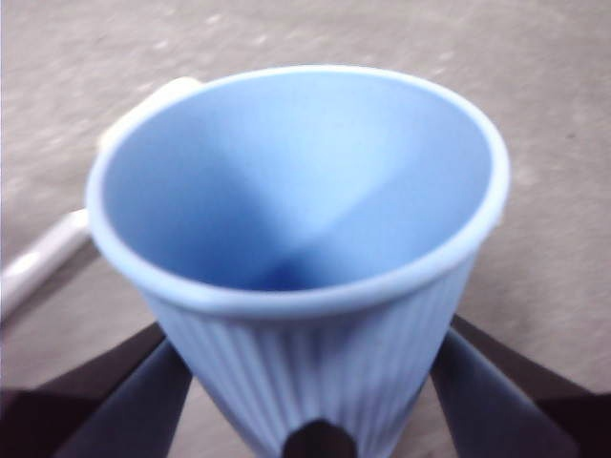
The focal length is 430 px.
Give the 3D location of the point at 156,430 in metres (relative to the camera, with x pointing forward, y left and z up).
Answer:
(0.098, 0.035, -0.046)

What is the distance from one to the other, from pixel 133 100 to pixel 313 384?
0.367 metres

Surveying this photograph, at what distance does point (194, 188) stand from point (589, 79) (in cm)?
35.9

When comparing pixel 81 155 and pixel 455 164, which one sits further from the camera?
pixel 81 155

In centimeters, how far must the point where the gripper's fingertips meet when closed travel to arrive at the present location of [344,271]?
1.6

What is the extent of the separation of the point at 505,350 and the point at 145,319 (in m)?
0.181

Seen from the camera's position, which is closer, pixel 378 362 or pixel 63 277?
pixel 378 362

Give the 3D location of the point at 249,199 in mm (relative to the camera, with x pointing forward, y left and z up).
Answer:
(123, 18, 8)

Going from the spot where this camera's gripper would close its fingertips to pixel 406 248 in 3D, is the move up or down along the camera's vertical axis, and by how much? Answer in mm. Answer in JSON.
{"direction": "up", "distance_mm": 20}

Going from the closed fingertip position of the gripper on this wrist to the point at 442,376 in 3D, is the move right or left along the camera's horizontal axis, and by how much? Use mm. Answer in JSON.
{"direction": "right", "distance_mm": 34}

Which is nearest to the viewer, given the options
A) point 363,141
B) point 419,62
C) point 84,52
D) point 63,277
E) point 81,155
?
point 363,141

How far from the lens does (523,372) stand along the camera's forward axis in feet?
0.293

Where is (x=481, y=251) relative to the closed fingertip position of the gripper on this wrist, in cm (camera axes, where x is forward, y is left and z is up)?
(10.4, -9.3, 1.3)

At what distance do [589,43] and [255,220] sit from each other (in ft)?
1.308

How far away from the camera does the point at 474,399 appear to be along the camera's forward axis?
98mm

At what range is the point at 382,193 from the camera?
4.55 inches

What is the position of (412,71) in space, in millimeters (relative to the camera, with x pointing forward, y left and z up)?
(372, -86, 135)

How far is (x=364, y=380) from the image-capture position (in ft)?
0.236

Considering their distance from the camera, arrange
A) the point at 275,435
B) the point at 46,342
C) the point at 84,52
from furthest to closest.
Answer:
1. the point at 84,52
2. the point at 46,342
3. the point at 275,435

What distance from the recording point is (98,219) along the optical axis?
2.70 inches

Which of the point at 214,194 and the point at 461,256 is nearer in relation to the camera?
the point at 461,256

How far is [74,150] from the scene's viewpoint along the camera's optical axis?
0.330 metres

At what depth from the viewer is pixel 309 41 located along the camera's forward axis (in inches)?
16.73

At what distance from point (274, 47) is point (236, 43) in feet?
0.140

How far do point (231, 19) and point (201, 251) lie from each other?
435mm

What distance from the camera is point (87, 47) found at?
0.453 m

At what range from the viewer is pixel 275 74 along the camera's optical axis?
0.355 feet
